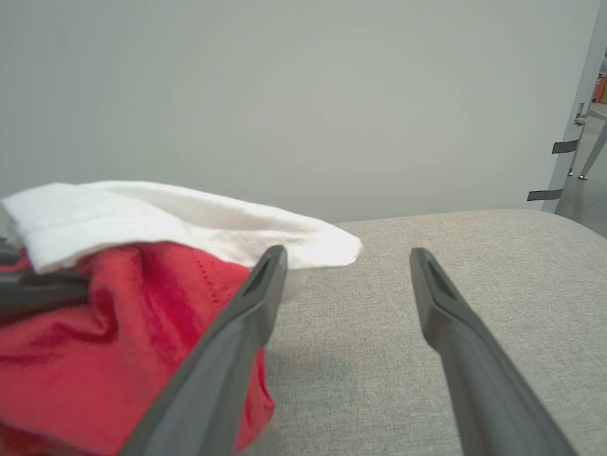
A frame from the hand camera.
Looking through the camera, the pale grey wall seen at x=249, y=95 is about 495 mm away.
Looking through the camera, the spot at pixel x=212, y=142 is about 543 mm away.
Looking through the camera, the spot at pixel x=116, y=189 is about 123 mm away.
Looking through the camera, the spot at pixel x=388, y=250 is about 317 mm away.
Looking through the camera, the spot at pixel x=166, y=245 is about 119 mm away.
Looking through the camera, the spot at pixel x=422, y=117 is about 484 mm away.
